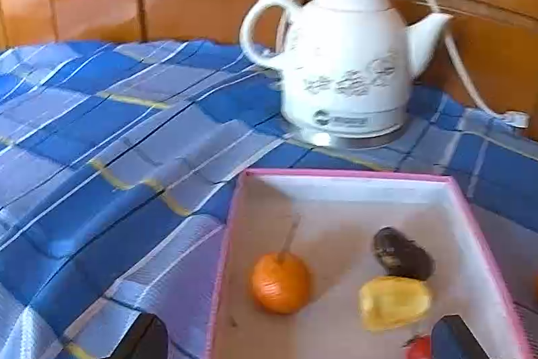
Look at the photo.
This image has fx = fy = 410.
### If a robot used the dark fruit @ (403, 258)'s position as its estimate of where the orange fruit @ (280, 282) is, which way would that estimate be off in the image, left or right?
right

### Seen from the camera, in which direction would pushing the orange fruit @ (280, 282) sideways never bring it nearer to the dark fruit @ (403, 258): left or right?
left

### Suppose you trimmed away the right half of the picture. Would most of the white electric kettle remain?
no

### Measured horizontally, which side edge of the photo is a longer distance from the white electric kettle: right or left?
left

